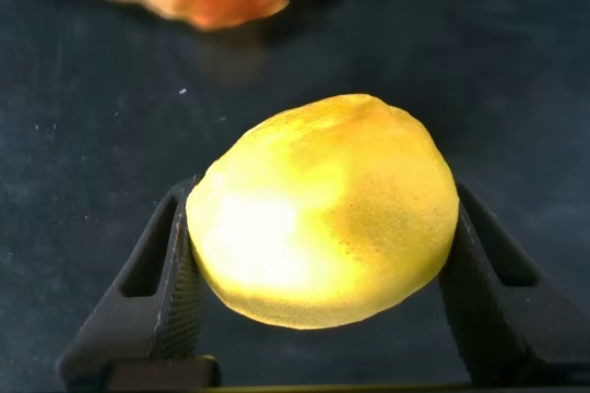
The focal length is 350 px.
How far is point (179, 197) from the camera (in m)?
0.103
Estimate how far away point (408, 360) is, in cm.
18.4
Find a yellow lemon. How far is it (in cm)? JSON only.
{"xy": [322, 206], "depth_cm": 7.7}
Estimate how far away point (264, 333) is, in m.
0.168
